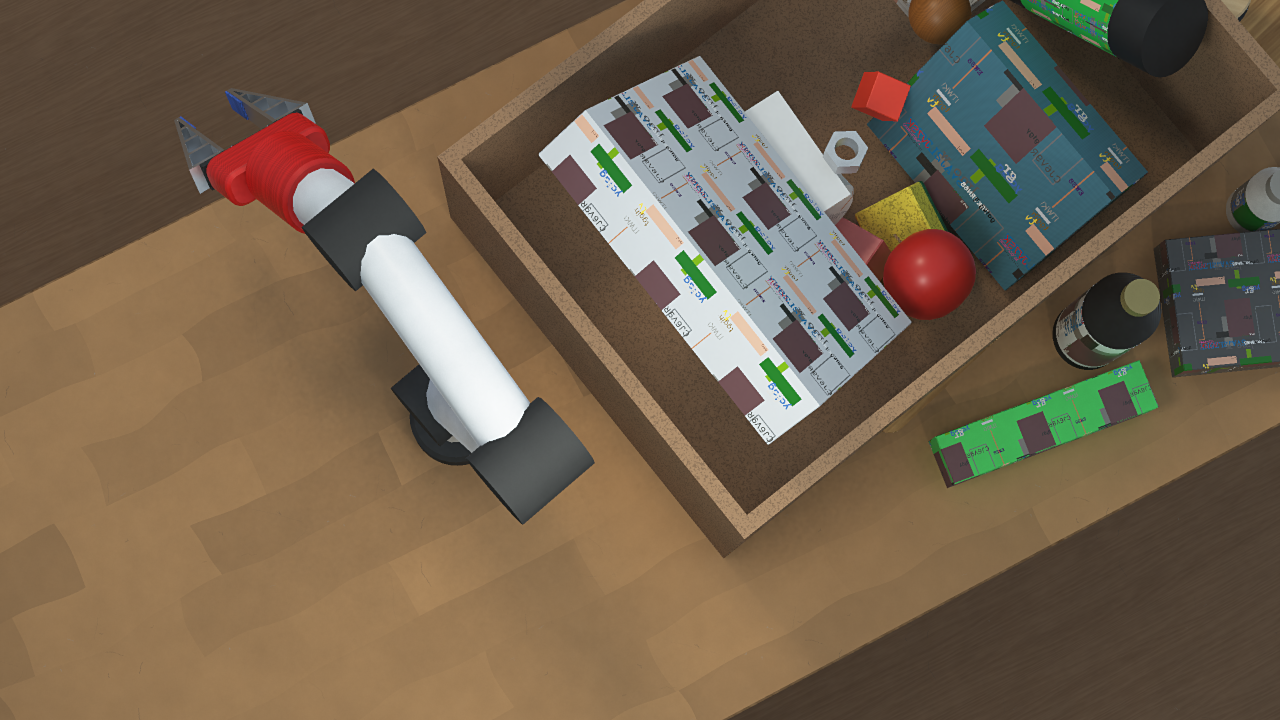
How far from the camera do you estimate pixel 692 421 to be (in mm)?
1953

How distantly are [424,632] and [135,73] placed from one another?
100.7 centimetres

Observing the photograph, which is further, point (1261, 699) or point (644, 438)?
point (1261, 699)

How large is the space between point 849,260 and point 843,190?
69mm

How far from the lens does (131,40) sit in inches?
103.30

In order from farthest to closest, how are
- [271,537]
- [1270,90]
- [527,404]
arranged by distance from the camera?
1. [271,537]
2. [1270,90]
3. [527,404]

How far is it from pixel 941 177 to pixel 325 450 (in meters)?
0.608

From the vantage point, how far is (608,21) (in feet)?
6.619

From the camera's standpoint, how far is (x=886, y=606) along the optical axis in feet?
6.360

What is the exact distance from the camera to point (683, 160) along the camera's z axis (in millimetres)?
1715

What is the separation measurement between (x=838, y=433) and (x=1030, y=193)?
10.88 inches

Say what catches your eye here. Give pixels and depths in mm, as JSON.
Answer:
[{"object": "bottle", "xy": [1107, 321], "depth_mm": 1836}, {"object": "nut", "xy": [848, 140], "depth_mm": 1839}]

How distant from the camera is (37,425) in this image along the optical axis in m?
1.936

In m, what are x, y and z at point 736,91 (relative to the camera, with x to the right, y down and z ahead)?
(0.090, -0.250, 2.005)

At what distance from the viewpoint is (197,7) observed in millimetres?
2634

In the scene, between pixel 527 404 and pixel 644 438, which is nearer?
pixel 527 404

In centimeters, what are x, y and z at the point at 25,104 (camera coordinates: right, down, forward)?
(-74.4, -30.9, 260.6)

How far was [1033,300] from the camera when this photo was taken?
5.777 ft
